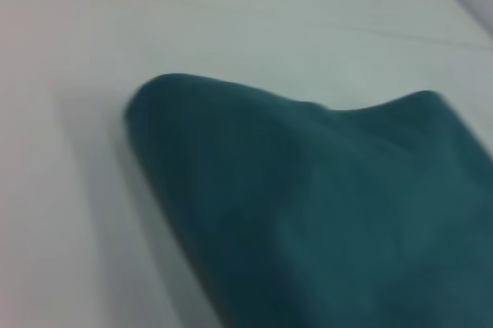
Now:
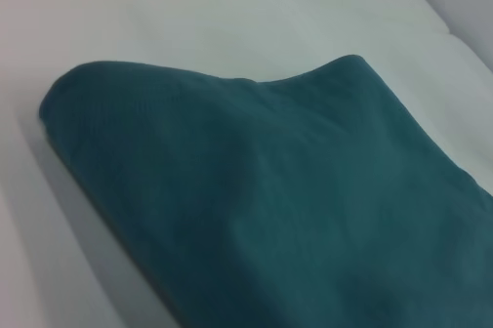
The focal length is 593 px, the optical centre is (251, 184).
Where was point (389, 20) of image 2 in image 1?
[441, 41]
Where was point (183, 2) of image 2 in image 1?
[220, 50]
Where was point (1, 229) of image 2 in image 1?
out of view
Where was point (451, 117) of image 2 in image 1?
out of view
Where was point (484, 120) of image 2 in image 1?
out of view
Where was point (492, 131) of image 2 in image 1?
out of view
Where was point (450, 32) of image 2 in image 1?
out of view
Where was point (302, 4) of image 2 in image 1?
[347, 34]
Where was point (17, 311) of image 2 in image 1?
out of view
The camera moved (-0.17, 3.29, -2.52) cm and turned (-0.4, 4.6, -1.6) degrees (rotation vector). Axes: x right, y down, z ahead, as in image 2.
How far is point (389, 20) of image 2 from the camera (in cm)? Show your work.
Match in image 1: (441, 41)
Lens distortion: small
With the camera's turn undone = (441, 41) rotated by (0.4, -4.6, 1.6) degrees = (394, 44)
Disparity in y = 44 - 20 = 24 px
Pixels from centre = 44 - 184 = -140 px
Depth = (focal length * move down - pixels from centre * move ahead) / disparity = (593 * 3.29 - (-140) * (-2.52)) / 24 = (1950.97 - 352.8) / 24 = 1598.17 / 24 = 66.6 cm
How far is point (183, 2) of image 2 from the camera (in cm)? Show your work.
Match in image 1: (220, 50)
Lens distortion: small
With the camera's turn undone = (220, 50) rotated by (0.4, -4.6, 1.6) degrees = (176, 43)
Disparity in y = 43 - 2 = 41 px
Pixels from centre = 43 - 184 = -141 px
Depth = (focal length * move down - pixels from centre * move ahead) / disparity = (593 * 3.29 - (-141) * (-2.52)) / 41 = (1950.97 - 355.32) / 41 = 1595.65 / 41 = 38.9 cm
